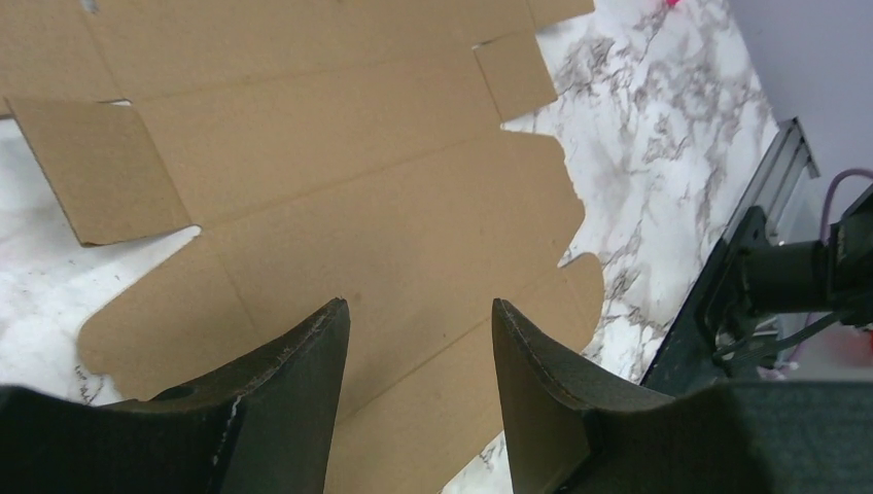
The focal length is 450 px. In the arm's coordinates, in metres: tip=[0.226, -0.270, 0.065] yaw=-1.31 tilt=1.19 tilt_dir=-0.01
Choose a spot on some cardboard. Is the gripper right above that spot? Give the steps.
Cardboard: at (307, 138)
Going straight down, the gripper lands at: (352, 319)
Offset right in the picture ≈ -0.026 m
Offset up in the picture ≈ 0.076 m
Picture right, in the arm's axes = (cos(yaw), sin(yaw)) = (cos(-1.31), sin(-1.31)) = (0.258, -0.966)
Picture up, in the arm's axes = (-sin(yaw), cos(yaw)) = (0.966, 0.258)
Move = offset right * picture right + offset up * picture up = -0.026 * (0.258, -0.966) + 0.076 * (0.966, 0.258) = (0.067, 0.045) m
Target = tip + move = (0.226, -0.270) + (0.067, 0.045) = (0.293, -0.225) m
Distance to move = sqrt(0.067^2 + 0.045^2) = 0.081 m
Lined up (within 0.02 m)? 0.081 >= 0.02, so no
